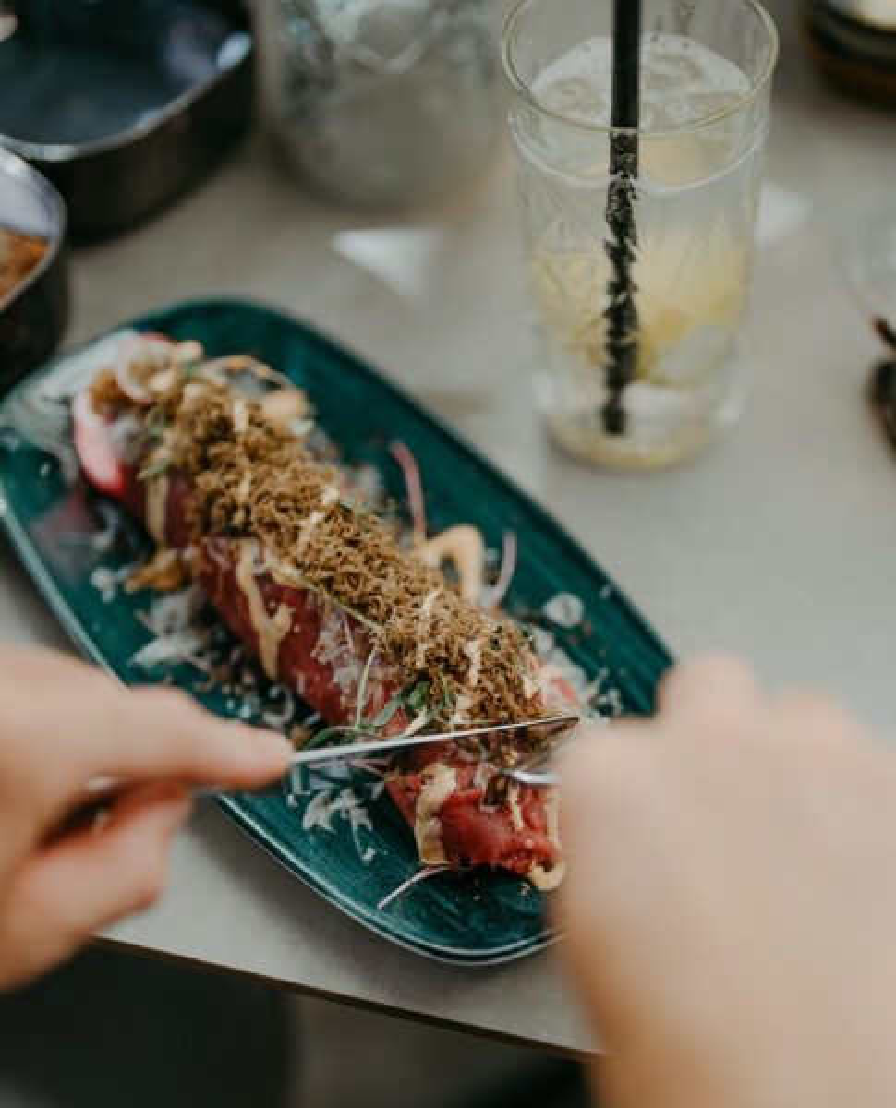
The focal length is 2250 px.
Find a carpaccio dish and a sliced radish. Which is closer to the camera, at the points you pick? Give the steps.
Carpaccio dish: pixel (327, 590), depth ≈ 61.3 cm
Sliced radish: pixel (96, 449), depth ≈ 67.7 cm
Depths: 61.3 < 67.7
Answer: carpaccio dish
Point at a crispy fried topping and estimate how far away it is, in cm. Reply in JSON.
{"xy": [339, 551], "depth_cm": 61.7}
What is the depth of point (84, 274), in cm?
76.3
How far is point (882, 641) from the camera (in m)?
0.65
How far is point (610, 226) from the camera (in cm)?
61.8
